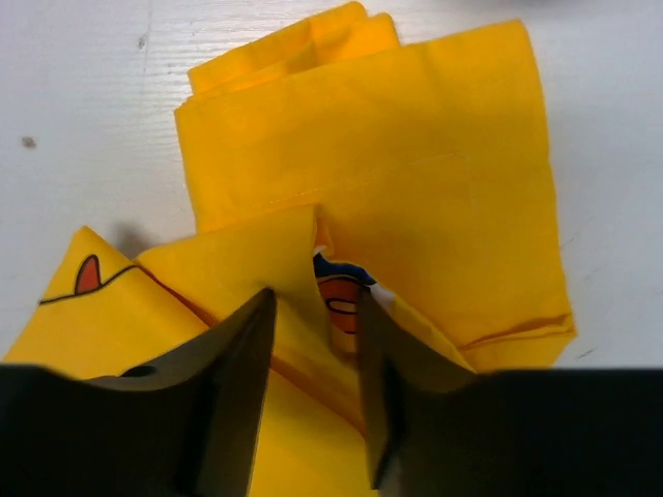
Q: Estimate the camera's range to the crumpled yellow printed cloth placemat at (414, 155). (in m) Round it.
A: Approximately 0.16 m
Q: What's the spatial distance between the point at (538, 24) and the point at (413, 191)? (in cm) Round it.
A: Approximately 8 cm
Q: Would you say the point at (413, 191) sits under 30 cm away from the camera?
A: Yes
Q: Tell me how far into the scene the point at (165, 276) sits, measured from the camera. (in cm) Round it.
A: Approximately 17 cm
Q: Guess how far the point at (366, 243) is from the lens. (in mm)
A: Approximately 168 mm
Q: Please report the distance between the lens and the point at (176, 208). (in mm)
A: Approximately 192 mm
